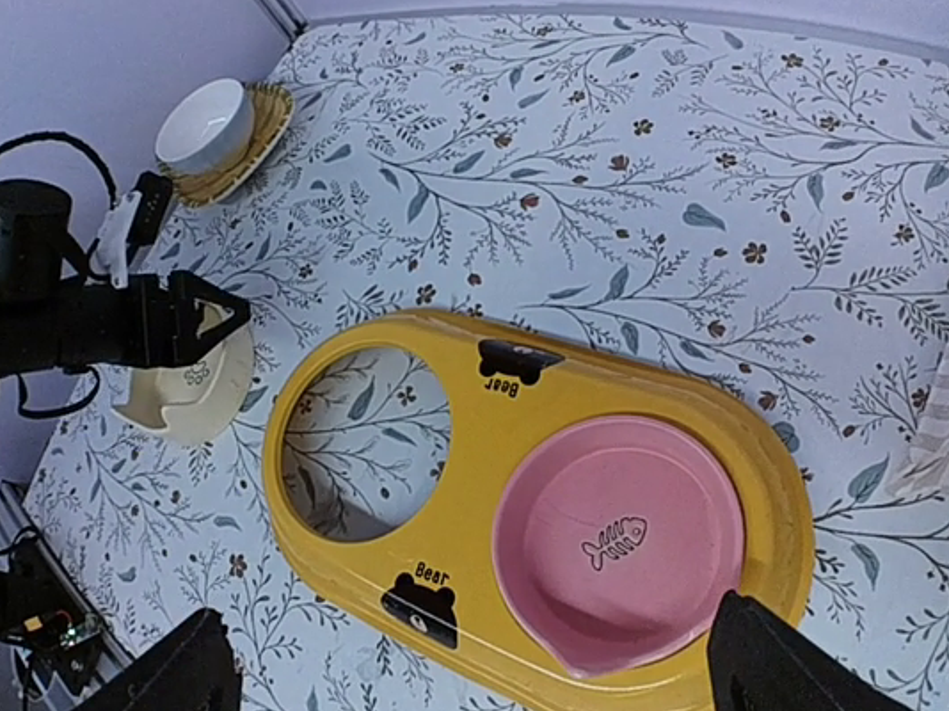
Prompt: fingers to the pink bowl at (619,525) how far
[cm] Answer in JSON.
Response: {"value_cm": 23.3}

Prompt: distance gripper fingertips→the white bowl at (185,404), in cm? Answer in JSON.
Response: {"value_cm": 42.5}

